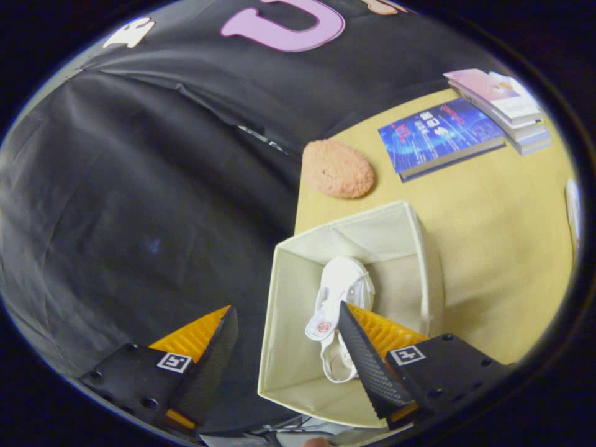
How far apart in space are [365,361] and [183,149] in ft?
2.17

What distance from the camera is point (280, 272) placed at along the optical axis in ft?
0.91

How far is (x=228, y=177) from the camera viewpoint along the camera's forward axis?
0.60 meters

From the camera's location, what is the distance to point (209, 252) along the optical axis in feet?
1.69

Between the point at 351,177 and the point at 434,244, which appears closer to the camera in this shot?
the point at 434,244

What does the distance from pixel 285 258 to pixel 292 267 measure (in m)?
0.02

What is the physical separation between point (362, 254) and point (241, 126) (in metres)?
0.65

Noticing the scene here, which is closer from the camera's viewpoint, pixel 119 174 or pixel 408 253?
pixel 408 253

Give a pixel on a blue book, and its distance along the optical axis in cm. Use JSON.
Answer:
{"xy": [437, 137], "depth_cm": 29.1}

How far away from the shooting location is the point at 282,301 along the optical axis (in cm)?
26.0

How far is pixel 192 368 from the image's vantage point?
5.5 centimetres

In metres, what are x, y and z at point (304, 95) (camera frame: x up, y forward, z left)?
(0.474, 0.537, -0.027)

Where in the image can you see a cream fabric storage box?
[408,233]

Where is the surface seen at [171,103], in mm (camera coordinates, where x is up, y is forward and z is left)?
(466, 459, 409)

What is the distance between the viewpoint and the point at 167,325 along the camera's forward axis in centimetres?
37.6

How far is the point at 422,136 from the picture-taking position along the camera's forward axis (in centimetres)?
32.1

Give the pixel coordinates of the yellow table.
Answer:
(494,261)

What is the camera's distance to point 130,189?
38.7cm

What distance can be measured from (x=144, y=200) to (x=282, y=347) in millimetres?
492

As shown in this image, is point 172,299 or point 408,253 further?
point 172,299
